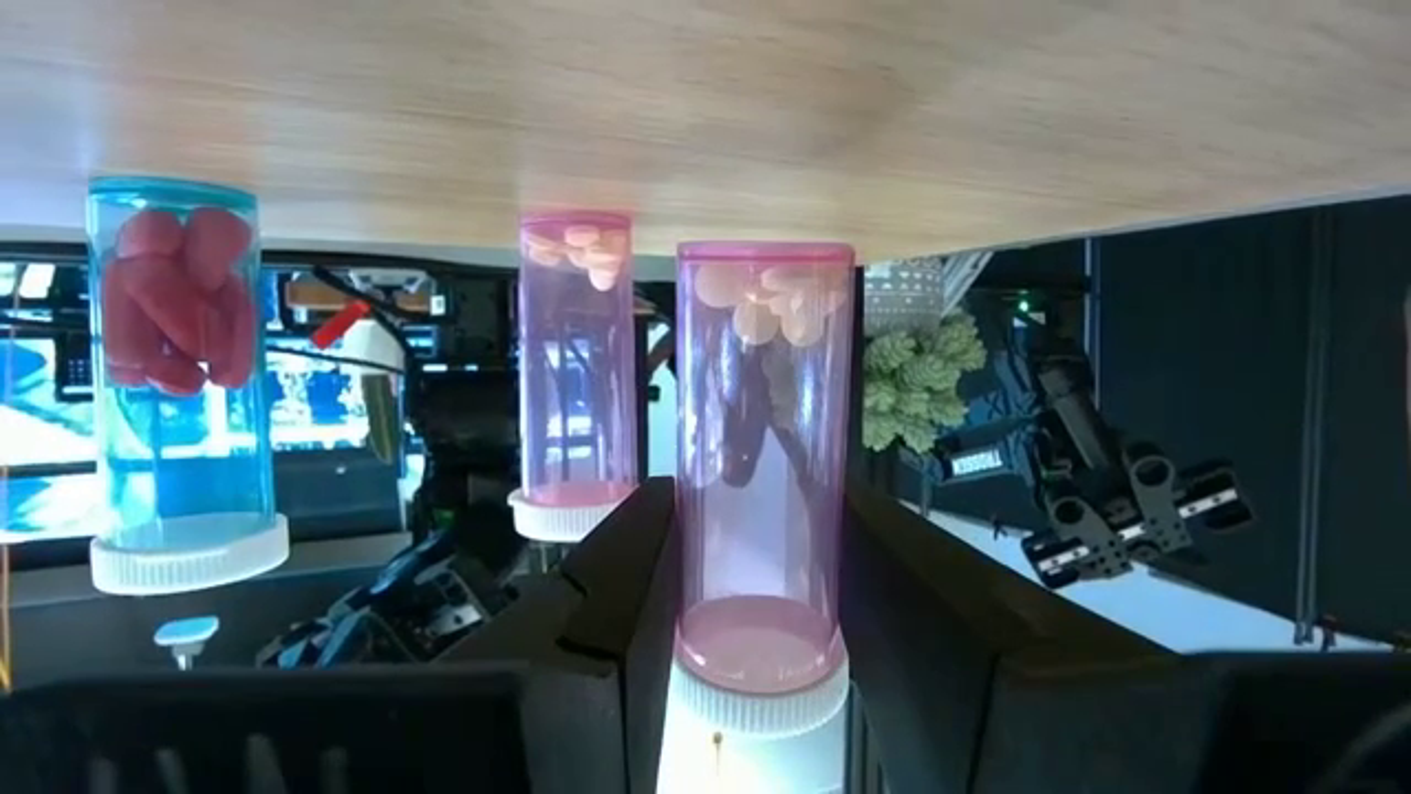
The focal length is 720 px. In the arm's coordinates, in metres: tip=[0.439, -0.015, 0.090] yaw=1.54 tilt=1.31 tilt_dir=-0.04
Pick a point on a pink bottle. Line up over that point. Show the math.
Pink bottle: pixel (761, 290)
Where the gripper would land: (786, 175)
Error right in the image ≈ -0.005 m
Error up in the image ≈ 0.021 m, after correcting for the viewing angle (in raw pixels, the point is below the landing spot)
Image right, in the arm's axes = (cos(yaw), sin(yaw)) = (cos(1.54), sin(1.54)) = (0.031, 1.000)
Image up, in the arm's axes = (-sin(yaw), cos(yaw)) = (-1.000, 0.031)
Move = error right · image right + error up · image up = -0.005 · (0.031, 1.000) + 0.021 · (-1.000, 0.031) = (-0.021, -0.004) m
Target = tip + move = (0.439, -0.015) + (-0.021, -0.004) = (0.418, -0.019) m
Distance to move = √((-0.021)² + (-0.004)²) = 0.021 m
Lined up before moving (within 0.02 m)? 0.021 ≥ 0.02, so no
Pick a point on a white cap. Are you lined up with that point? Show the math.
White cap: pixel (188, 565)
Where the gripper would land: (786, 175)
Error right in the image ≈ -0.088 m
Error up in the image ≈ 0.002 m
Image right, in the arm's axes = (cos(yaw), sin(yaw)) = (cos(1.54), sin(1.54)) = (0.031, 1.000)
Image up, in the arm's axes = (-sin(yaw), cos(yaw)) = (-1.000, 0.031)
Move = error right · image right + error up · image up = -0.088 · (0.031, 1.000) + 0.002 · (-1.000, 0.031) = (-0.005, -0.088) m
Target = tip + move = (0.439, -0.015) + (-0.005, -0.088) = (0.434, -0.103) m
Distance to move = √((-0.005)² + (-0.088)²) = 0.088 m
Lined up (within 0.02 m)? 0.088 ≥ 0.02, so no
